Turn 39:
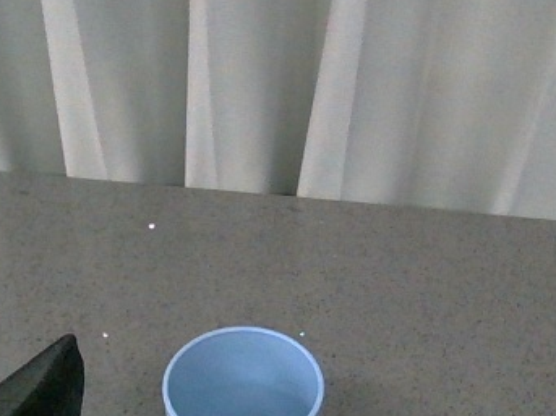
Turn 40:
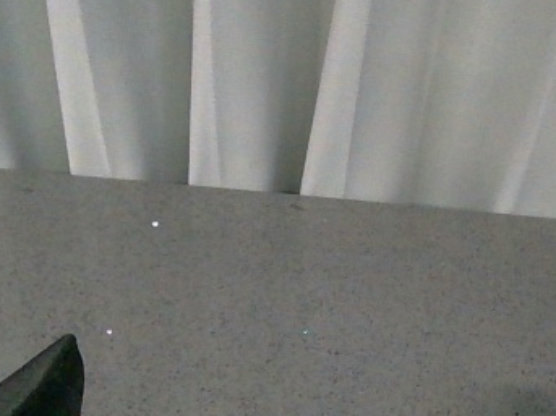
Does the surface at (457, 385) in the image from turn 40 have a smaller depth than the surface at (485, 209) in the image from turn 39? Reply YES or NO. YES.
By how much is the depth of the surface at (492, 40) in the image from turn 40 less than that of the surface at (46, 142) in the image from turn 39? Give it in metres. 0.144m.
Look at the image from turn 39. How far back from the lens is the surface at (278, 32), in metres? 0.597m.
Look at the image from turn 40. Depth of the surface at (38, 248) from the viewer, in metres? 0.591m.
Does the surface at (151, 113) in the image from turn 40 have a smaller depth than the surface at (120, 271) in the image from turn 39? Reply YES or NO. NO.
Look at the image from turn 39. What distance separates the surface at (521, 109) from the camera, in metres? 0.609m.
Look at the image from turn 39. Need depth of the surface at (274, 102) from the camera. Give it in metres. 0.633m.
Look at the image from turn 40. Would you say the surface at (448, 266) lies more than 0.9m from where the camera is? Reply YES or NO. NO.
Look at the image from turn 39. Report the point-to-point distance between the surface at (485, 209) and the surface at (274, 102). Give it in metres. 0.247m.
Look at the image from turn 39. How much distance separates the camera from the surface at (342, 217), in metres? 0.648m.
